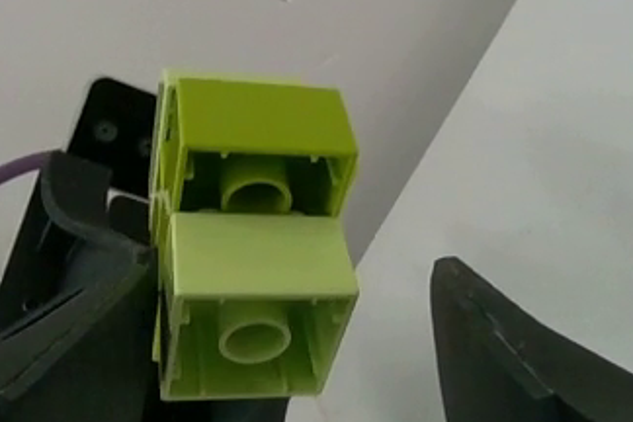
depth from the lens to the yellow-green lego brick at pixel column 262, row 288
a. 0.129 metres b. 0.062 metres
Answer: a
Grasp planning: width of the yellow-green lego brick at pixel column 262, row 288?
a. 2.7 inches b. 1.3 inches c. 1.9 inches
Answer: b
